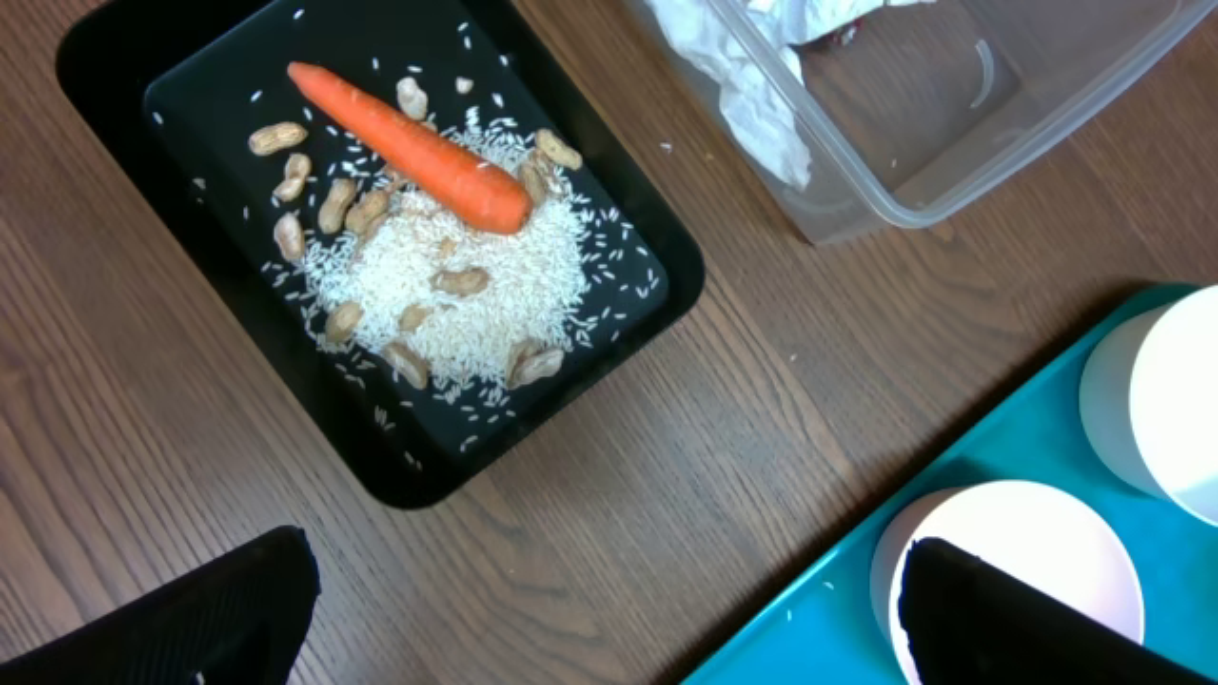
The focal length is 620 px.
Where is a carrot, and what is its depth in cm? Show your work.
Position in the image: (471, 187)
Opposite edges: (301, 92), (526, 220)
Span in the image = √((526 − 301)² + (220 − 92)²) = 259 px
True span ≈ 12.7 cm
Distance from the camera = focal length × true span ÷ span in the image = 620 × 12.7 ÷ 259 = 30.4 cm
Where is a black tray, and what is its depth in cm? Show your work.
Position in the image: (111, 65)
Opposite edges: (219, 292), (541, 48)
Span in the image = √((541 − 219)² + (292 − 48)²) = 404 px
True span ≈ 19.2 cm
Distance from the camera = focal length × true span ÷ span in the image = 620 × 19.2 ÷ 404 = 29.5 cm
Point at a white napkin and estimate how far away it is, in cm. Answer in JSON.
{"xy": [758, 124], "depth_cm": 31.9}
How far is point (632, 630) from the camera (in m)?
0.316
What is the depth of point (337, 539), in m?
0.308
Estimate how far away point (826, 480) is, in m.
0.327
